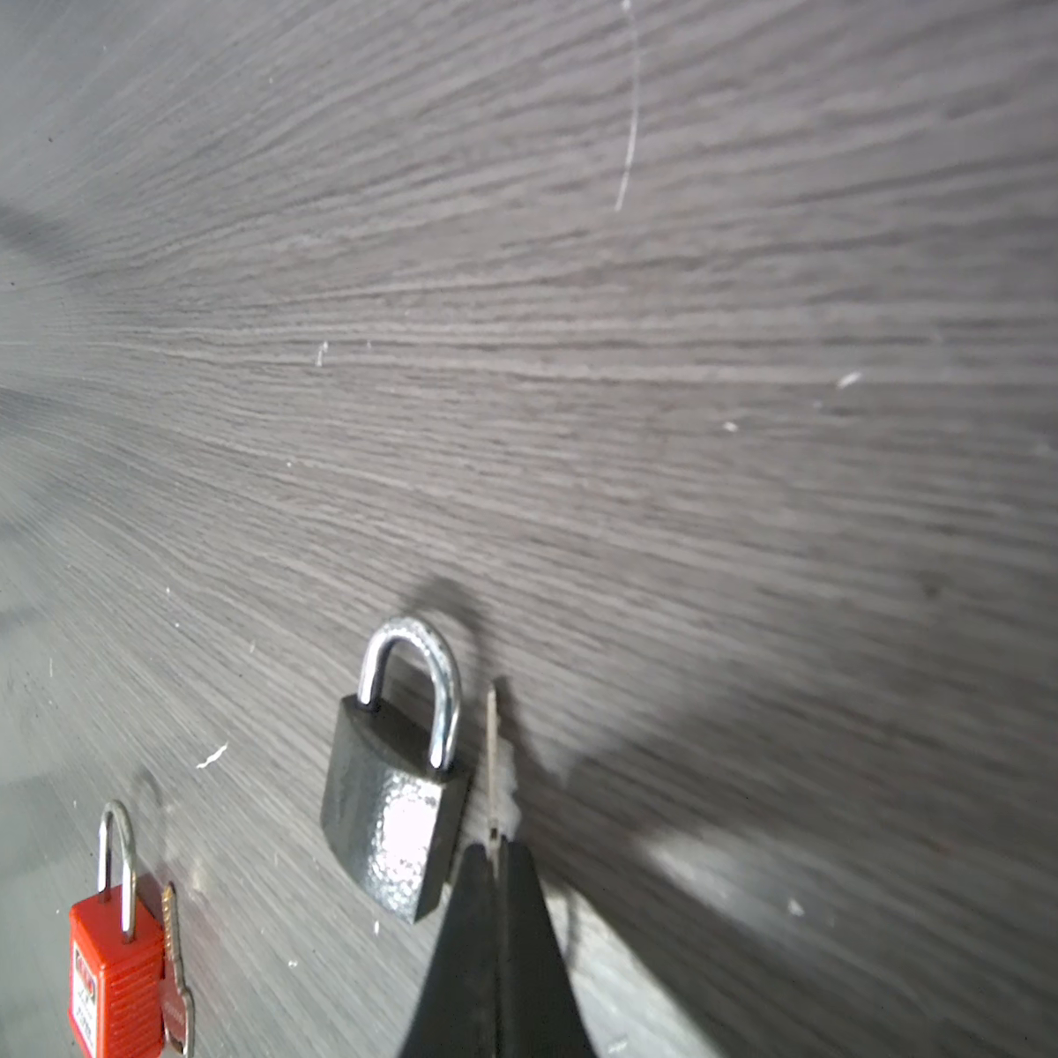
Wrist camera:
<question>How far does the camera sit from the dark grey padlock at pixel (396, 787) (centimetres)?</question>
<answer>Approx. 10.9 centimetres</answer>
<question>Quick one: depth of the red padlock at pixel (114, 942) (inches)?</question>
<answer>Approx. 8.1 inches</answer>
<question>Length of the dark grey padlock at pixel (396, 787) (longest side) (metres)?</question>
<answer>Approx. 0.051 metres</answer>
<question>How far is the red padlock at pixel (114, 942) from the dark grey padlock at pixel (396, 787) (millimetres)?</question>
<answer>Approx. 175 millimetres</answer>
